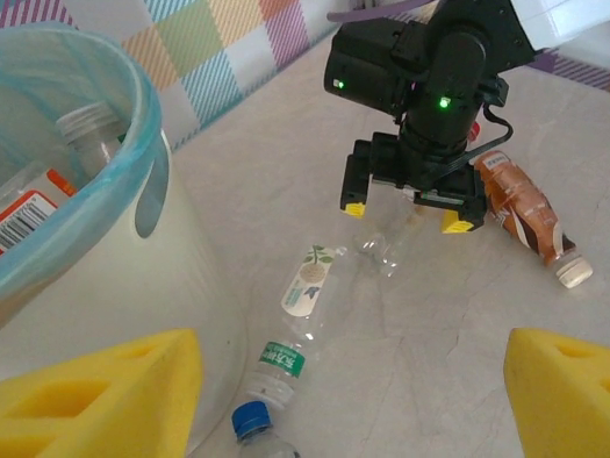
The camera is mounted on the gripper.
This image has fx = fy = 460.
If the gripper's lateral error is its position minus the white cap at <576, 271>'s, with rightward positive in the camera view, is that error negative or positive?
negative
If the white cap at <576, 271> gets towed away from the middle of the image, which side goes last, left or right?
left
